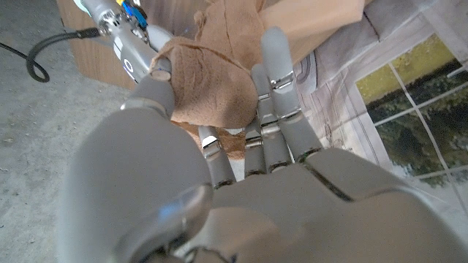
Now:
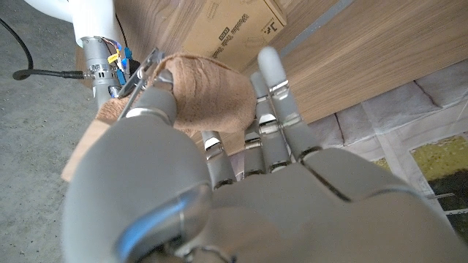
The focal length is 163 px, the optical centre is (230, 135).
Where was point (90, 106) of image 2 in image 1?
[105, 97]
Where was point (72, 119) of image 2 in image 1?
[96, 114]
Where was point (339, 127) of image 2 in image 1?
[370, 23]
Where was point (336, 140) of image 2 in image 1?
[369, 38]
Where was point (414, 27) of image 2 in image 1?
out of view
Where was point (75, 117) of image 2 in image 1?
[97, 111]
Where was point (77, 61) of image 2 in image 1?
[74, 53]
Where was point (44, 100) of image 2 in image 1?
[64, 104]
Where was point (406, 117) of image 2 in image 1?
out of view
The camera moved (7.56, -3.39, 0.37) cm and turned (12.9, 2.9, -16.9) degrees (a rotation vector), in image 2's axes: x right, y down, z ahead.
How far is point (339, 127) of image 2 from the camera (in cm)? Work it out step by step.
Same point in image 1: (370, 23)
Lens distortion: small, but non-square pixels can throw off triangulation
Depth by eye ≈ 50.7 cm
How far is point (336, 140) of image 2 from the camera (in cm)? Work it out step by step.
Same point in image 1: (369, 38)
Lens distortion: small, but non-square pixels can throw off triangulation
Depth by eye ≈ 49.1 cm
